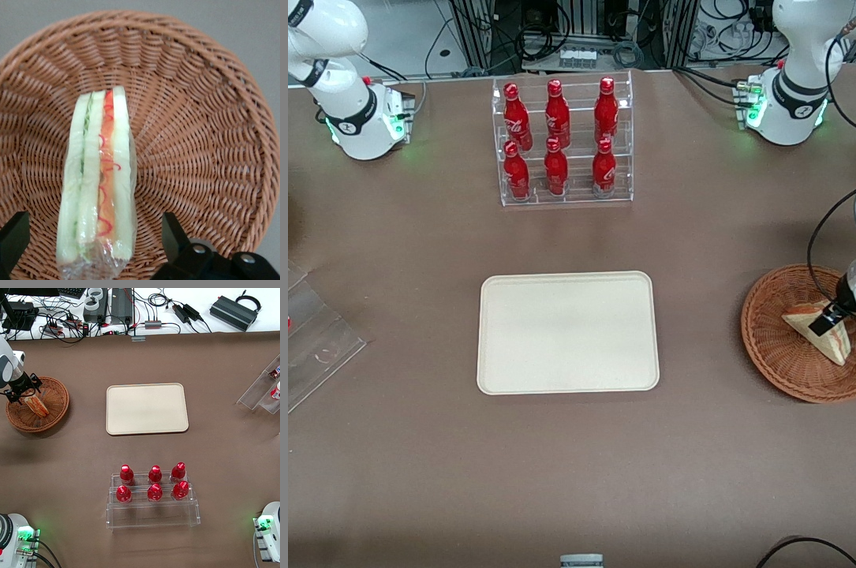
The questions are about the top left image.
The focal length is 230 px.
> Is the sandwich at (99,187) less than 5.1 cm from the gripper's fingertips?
Yes.
